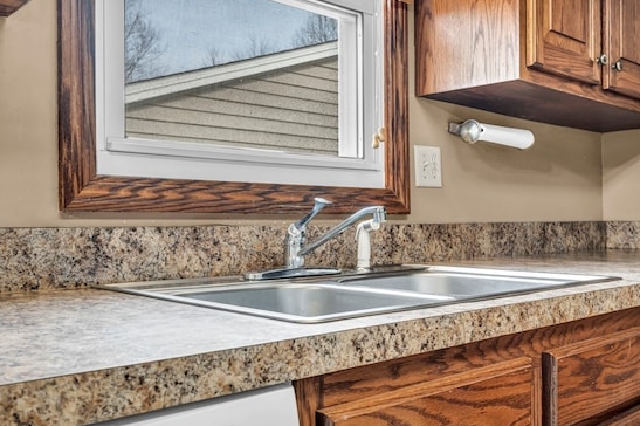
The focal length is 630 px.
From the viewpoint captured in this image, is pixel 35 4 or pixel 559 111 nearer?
pixel 35 4

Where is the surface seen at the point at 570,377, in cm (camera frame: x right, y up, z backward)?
(41, -27, -102)

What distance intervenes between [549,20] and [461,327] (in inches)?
41.1

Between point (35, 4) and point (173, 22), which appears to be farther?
point (173, 22)

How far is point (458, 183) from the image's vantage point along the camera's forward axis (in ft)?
6.05

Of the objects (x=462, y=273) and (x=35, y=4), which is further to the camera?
(x=462, y=273)

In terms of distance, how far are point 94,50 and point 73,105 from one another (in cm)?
12

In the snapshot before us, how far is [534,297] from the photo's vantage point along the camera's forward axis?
958 millimetres

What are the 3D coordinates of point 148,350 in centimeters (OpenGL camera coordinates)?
(-16, -13, -59)

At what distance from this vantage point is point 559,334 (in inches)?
40.1

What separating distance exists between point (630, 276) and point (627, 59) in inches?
33.9

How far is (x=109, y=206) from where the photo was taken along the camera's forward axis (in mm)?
1153

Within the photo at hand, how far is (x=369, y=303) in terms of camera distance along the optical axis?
1132 mm

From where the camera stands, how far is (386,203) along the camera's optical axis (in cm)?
162

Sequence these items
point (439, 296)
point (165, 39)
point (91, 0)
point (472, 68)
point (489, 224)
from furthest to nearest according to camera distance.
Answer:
point (489, 224), point (472, 68), point (165, 39), point (91, 0), point (439, 296)

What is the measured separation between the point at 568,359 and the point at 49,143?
949mm

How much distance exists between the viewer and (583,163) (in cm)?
238

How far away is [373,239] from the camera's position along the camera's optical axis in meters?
1.58

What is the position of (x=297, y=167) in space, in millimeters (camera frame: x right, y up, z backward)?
(-53, 107, -1491)

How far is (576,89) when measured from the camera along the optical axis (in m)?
1.71

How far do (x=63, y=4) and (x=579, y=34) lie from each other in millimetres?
1275

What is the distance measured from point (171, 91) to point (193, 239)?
0.34 m

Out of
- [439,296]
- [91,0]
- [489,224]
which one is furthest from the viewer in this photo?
[489,224]
